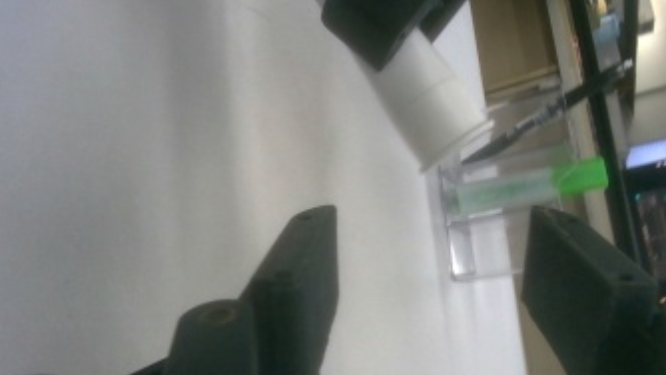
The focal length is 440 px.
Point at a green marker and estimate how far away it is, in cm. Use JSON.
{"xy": [529, 188], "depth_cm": 30.2}
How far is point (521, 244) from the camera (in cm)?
30.1
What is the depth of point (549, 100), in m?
0.304
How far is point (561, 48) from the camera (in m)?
1.445
